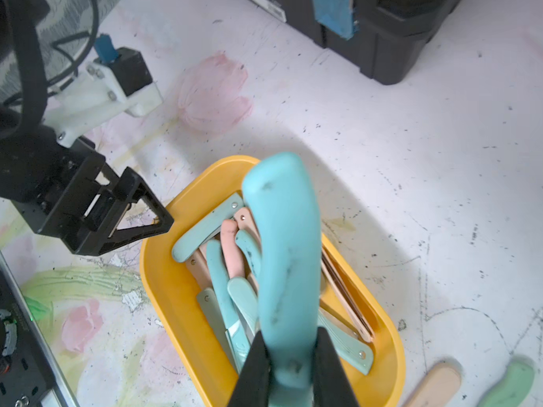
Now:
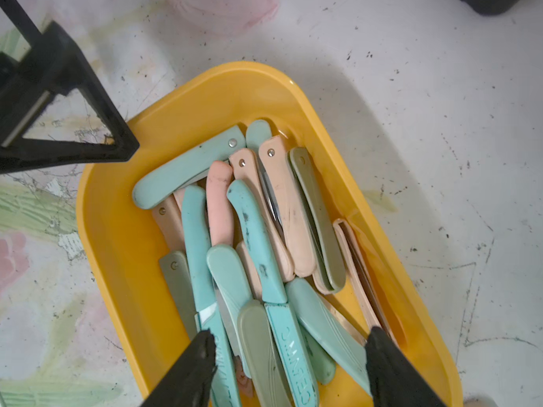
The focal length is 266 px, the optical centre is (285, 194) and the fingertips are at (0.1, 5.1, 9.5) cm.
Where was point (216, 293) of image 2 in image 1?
[237, 313]
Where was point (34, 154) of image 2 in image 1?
[118, 239]
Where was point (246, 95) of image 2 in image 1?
[239, 172]
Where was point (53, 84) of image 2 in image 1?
[131, 199]
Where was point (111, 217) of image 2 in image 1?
[161, 272]
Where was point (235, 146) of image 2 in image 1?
[236, 207]
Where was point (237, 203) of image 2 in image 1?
[242, 246]
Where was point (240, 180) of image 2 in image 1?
[243, 229]
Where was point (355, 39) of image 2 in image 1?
[306, 117]
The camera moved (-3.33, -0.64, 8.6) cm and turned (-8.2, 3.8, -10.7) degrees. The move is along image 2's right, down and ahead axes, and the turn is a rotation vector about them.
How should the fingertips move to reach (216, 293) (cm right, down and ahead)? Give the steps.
Match in image 1: (237, 313)
Lens distortion: small, but non-square pixels can throw off triangulation
Estimated depth ~ 19.3 cm
Right of the camera ~ -5.1 cm
Down from the camera ~ 6.7 cm
From the fingertips = (right, down, depth) - fingertips = (-5.1, 6.7, 19.3) - (0.1, 5.1, 9.5) = (-5.2, 1.6, 9.8) cm
Between the fingers? no
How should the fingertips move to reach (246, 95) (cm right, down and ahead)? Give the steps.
Match in image 1: (239, 172)
Lens distortion: small, but non-square pixels can throw off triangulation
Estimated depth ~ 18.9 cm
Right of the camera ~ -2.8 cm
Down from the camera ~ -6.6 cm
From the fingertips = (right, down, depth) - fingertips = (-2.8, -6.6, 18.9) - (0.1, 5.1, 9.5) = (-2.9, -11.7, 9.4) cm
Between the fingers? no
